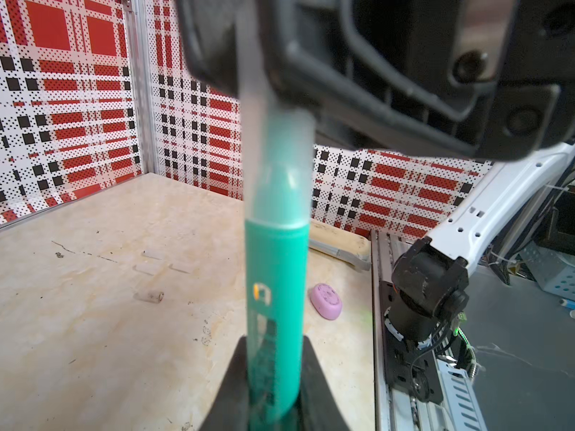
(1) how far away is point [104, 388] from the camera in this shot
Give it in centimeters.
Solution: 26.4 cm
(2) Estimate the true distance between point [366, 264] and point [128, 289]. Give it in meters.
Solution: 0.442 m
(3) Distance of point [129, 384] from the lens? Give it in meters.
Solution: 0.272 m
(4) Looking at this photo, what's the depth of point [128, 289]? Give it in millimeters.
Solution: 378 mm
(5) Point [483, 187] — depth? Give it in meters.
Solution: 0.342 m
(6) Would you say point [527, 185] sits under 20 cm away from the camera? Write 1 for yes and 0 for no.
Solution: 0
